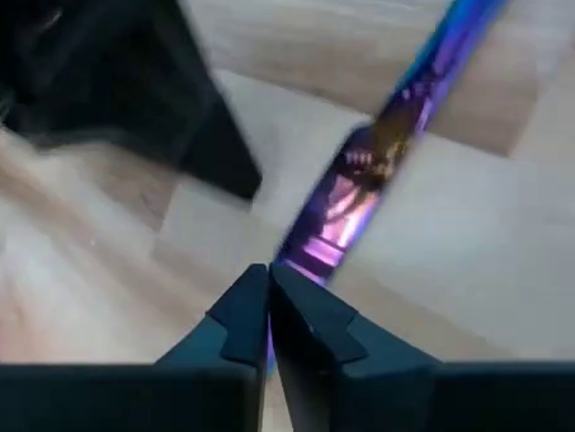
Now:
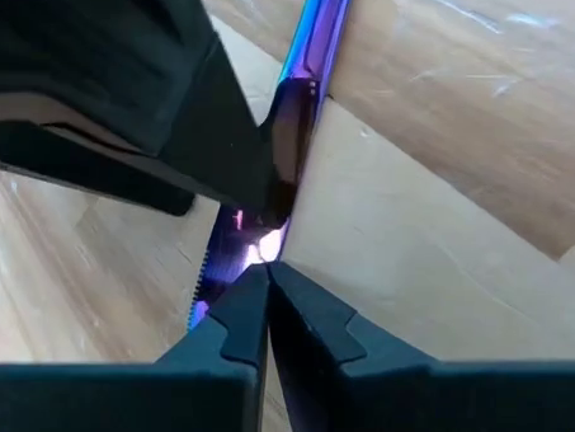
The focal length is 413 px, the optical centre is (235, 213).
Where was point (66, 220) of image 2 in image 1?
[142, 254]
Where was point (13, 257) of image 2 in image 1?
[109, 296]
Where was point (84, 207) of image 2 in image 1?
[154, 235]
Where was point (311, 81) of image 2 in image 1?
moved
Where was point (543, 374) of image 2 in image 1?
on the gripper
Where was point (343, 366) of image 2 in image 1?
on the gripper
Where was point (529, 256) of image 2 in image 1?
[482, 163]
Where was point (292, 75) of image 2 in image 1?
moved
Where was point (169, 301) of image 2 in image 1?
hidden
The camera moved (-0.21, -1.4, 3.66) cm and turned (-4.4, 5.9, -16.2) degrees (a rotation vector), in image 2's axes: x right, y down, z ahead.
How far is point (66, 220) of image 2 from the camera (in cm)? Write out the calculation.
In image 1: (142, 254)
Lens distortion: small
Corrected for the turn = (142, 254) rotated by (4.4, -5.9, 16.2) degrees = (93, 189)
Shift in y = 189 - 220 = -31 px
Pixels from centre = 189 - 213 = -24 px
Depth = (focal length * move down - pixels from centre * move ahead) / shift = (413 * (-1.4) - (-24) * 3.66) / (-31) = (-578.2 - (-87.84)) / (-31) = -490.36 / (-31) = 15.8 cm
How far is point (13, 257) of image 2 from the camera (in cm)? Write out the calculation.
In image 1: (109, 296)
Lens distortion: small
Corrected for the turn = (109, 296) rotated by (4.4, -5.9, 16.2) degrees = (48, 221)
Shift in y = 221 - 257 = -36 px
Pixels from centre = 221 - 213 = 8 px
Depth = (focal length * move down - pixels from centre * move ahead) / shift = (413 * (-1.4) - 8 * 3.66) / (-36) = (-578.2 - 29.28) / (-36) = -607.48 / (-36) = 16.9 cm
